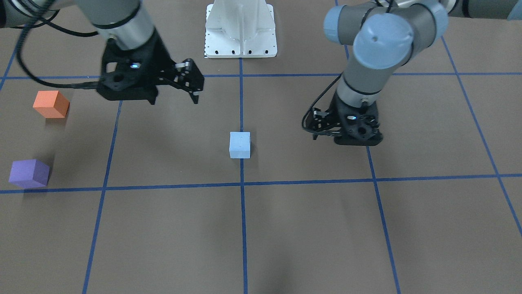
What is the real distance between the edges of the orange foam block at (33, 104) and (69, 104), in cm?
8.9
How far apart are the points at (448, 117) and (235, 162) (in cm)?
74.5
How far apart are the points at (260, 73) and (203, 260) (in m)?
0.642
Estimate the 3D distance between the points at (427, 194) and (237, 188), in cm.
57.3
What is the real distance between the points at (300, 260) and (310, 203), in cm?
15.9
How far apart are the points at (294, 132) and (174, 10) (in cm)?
70.1
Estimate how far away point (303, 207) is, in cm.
81.0
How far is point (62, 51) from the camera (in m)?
1.001
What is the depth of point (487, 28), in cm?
115.4
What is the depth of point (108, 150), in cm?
85.3
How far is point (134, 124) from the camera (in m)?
0.896
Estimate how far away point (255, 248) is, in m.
0.760
